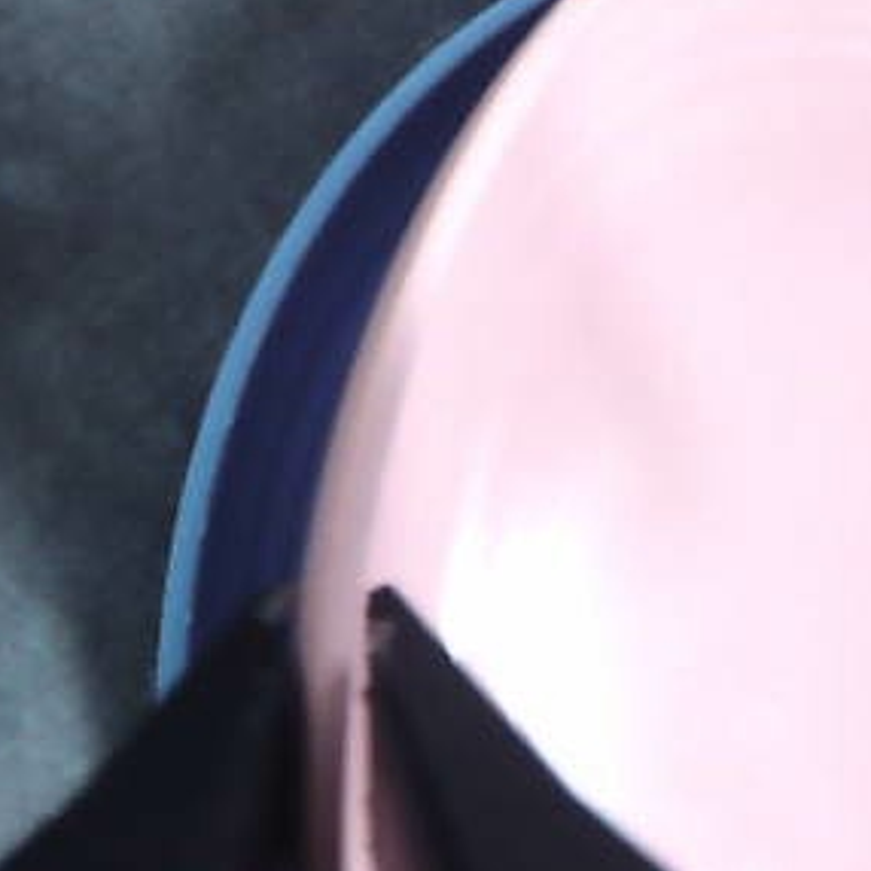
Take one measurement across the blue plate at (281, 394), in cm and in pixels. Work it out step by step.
True span ≈ 9.5 cm
Edges: (159, 662), (481, 12)
Span in the image = √((481 - 159)² + (662 - 12)²) = 725 px
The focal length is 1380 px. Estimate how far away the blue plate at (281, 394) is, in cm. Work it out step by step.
Depth = focal length × true span / span in the image = 1380 × 9.5 / 725 = 18.1 cm
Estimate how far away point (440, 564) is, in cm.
13.0
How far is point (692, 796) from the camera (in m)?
0.15
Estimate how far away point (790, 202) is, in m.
0.17
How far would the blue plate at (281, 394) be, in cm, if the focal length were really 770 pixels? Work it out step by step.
Depth = focal length × true span / span in the image = 770 × 9.5 / 725 = 10.1 cm
